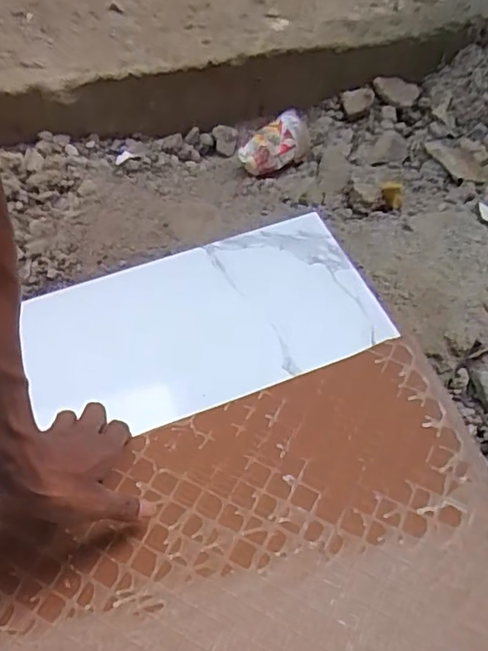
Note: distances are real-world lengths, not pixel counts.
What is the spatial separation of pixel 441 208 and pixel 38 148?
0.560 m

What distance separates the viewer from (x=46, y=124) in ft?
2.668

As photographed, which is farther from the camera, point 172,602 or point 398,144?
point 398,144

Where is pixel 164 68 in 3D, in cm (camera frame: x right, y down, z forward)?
(-11.3, -34.3, 82.9)

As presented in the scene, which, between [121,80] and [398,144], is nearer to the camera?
[121,80]

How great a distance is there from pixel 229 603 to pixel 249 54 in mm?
739

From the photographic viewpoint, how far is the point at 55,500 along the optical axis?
34.8 cm

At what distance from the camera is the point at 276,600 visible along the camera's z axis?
413mm

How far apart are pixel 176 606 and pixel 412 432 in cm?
24.5

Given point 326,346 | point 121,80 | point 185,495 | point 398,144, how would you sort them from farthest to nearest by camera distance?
point 398,144 → point 121,80 → point 326,346 → point 185,495

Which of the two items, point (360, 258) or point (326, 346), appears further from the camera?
point (360, 258)

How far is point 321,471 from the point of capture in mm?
477

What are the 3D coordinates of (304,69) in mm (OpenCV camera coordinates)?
(82, -368, 913)

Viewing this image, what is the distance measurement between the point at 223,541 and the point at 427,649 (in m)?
0.163

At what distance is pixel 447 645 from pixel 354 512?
0.111m

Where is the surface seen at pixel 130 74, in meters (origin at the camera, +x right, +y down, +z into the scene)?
(-0.160, -0.336, 0.826)

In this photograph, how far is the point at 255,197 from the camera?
835 millimetres

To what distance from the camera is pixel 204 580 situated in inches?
16.61

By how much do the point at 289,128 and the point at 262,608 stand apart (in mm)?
664

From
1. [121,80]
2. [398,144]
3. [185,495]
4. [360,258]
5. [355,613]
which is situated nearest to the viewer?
[355,613]

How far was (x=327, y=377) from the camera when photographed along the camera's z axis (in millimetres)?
537

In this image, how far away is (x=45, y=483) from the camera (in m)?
0.345

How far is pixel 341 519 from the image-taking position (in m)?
0.453
